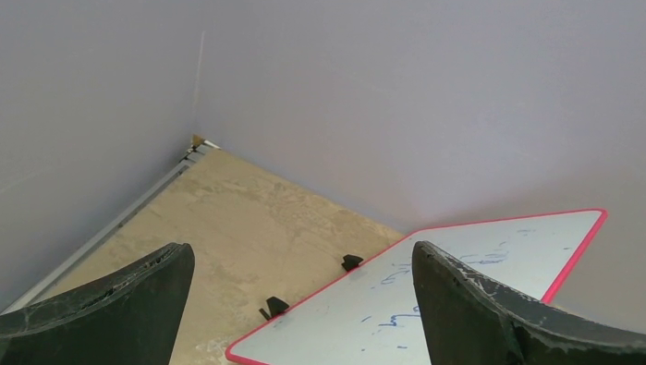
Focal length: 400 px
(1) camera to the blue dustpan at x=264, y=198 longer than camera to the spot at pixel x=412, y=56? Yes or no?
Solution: This image doesn't seem to have a blue dustpan in it.
